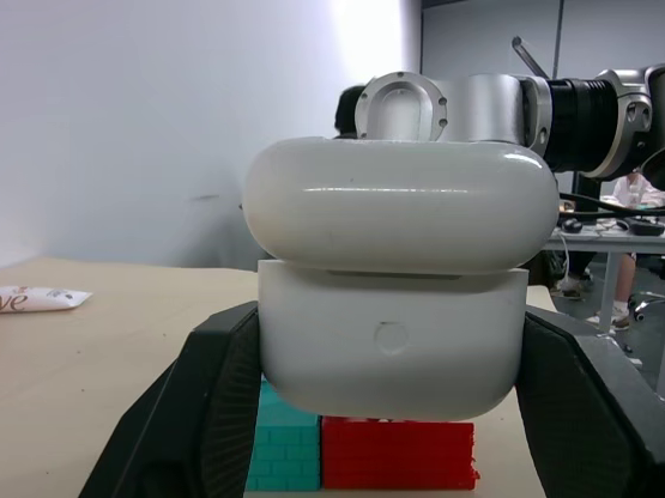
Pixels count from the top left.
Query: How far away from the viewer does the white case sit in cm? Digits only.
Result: 8.3
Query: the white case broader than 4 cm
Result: No.
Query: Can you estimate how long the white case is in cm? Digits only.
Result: 4.9
